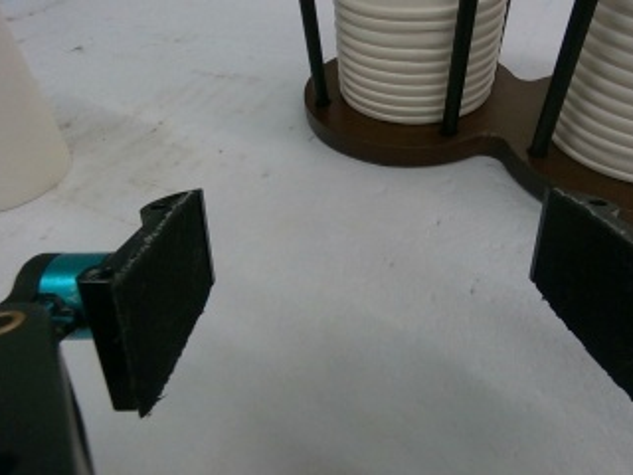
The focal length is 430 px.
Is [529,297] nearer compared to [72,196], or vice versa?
[529,297]

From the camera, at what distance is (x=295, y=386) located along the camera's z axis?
0.122 metres

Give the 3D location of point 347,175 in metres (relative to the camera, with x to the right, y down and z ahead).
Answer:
(0.013, -0.027, 0.183)

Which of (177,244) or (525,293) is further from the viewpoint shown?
(525,293)

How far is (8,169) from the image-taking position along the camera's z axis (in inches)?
7.34

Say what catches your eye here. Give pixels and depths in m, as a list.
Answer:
- brown holder (473, 139): 0.182 m

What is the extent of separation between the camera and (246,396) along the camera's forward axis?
0.401 ft

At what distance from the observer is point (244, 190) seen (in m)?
0.185

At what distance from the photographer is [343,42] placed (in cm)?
18.6

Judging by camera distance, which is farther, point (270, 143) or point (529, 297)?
point (270, 143)

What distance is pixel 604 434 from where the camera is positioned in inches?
4.05

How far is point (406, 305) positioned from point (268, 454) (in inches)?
2.32

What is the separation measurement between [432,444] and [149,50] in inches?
12.03

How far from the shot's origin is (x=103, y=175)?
0.206 m

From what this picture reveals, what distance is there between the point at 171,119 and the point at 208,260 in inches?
5.87

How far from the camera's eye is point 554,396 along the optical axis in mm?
111

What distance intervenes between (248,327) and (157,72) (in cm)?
20.8

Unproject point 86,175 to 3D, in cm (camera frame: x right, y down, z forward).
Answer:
(-10.9, -2.9, 20.7)
